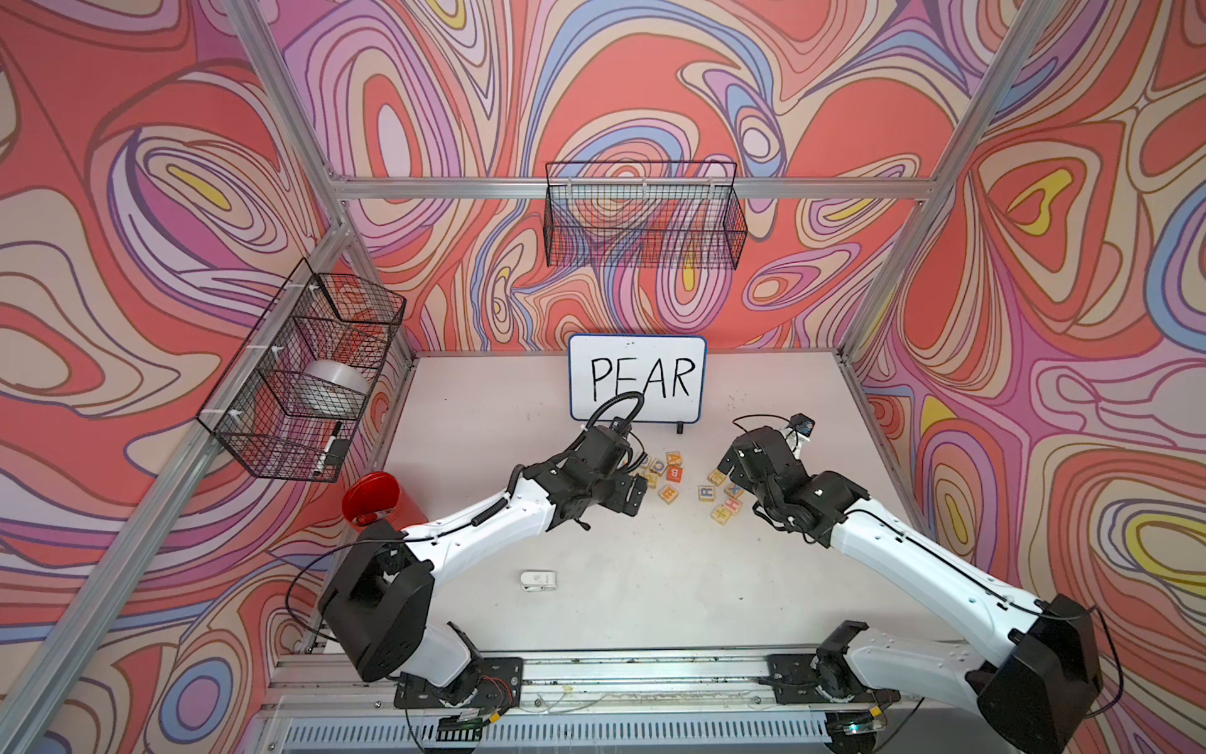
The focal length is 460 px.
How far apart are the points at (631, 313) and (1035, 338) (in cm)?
77.0
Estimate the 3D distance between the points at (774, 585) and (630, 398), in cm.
48.6
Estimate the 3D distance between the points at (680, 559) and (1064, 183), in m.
0.839
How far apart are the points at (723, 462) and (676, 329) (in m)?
0.547
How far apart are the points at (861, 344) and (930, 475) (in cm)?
39.9
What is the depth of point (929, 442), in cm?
95.7
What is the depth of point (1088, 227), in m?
0.637
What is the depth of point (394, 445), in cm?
105.0
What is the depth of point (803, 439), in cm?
71.0
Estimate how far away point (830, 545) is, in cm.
55.6
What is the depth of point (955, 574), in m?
0.458
